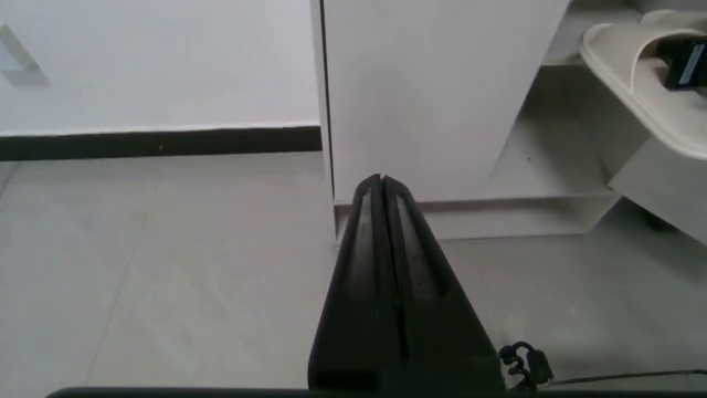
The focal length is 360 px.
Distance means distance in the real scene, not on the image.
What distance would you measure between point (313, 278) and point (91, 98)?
0.618 meters

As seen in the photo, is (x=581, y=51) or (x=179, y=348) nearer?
(x=581, y=51)

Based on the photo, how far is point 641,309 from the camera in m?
0.694

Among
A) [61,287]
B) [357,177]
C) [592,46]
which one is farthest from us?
[61,287]

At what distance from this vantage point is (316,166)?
863mm

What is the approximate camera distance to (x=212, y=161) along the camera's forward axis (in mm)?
870

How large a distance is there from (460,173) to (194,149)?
2.065ft

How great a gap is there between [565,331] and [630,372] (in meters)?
0.118

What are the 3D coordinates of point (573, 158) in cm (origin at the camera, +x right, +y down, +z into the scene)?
(44.3, -9.0, 70.0)

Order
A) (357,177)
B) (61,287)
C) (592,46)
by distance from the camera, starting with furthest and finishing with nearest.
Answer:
(61,287) > (357,177) > (592,46)

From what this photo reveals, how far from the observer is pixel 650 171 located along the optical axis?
59.0cm

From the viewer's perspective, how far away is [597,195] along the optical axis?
65.6 centimetres

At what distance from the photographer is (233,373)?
60.7 centimetres

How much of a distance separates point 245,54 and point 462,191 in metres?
0.500

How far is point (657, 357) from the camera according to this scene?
639mm

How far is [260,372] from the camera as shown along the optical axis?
23.98 inches

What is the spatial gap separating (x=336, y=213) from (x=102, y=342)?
47.7 centimetres

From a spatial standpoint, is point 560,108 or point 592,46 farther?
point 560,108

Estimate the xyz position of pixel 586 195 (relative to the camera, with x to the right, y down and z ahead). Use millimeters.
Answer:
(438, -16, 657)

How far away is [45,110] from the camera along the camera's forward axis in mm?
783

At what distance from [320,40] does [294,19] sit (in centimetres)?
32.2

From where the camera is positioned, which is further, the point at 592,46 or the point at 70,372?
the point at 70,372

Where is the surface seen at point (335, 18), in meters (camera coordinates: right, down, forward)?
(-0.016, -0.201, 0.387)
